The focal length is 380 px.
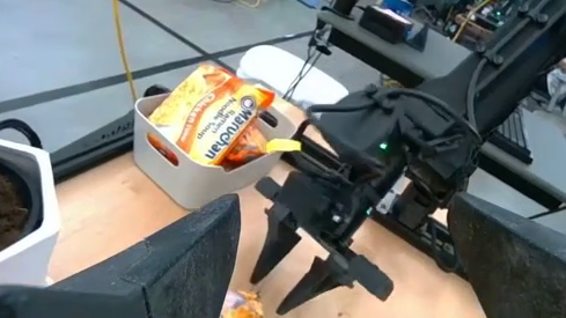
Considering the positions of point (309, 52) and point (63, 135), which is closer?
point (309, 52)

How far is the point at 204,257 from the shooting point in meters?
0.08

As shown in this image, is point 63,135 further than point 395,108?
Yes

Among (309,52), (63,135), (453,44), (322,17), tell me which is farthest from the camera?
(63,135)

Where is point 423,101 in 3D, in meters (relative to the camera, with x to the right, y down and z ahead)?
(0.129, -0.053, 0.334)

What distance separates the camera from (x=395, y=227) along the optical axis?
0.56 meters

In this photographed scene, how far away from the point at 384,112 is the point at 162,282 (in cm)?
28.3

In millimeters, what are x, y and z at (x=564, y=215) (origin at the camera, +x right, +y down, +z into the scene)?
(2224, 450, 2773)

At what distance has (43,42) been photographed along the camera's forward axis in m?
2.15

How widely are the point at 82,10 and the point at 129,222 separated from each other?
267.6cm

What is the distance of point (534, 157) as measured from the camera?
33.72 inches

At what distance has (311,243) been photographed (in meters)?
0.49

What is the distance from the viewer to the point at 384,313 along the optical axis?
1.439ft

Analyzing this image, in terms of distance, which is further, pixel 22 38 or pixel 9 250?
pixel 22 38

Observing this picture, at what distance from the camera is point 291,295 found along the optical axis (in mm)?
370

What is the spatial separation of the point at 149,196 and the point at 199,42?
2.60 metres

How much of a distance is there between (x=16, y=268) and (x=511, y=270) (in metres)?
0.24

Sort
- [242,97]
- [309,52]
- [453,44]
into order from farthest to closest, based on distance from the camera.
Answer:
[453,44] > [309,52] > [242,97]

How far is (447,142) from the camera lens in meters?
0.34

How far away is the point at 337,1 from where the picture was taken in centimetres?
91.0

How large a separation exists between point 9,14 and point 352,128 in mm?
2636

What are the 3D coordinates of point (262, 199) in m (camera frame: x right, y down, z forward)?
(-0.027, 0.055, 0.519)

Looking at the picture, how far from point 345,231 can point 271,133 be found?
0.781 ft
